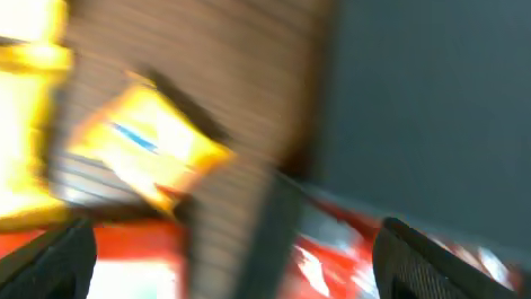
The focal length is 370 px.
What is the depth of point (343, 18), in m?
0.236
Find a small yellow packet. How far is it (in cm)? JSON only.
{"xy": [136, 134], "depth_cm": 22.3}
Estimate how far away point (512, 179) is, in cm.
22.2
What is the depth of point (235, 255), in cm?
25.8
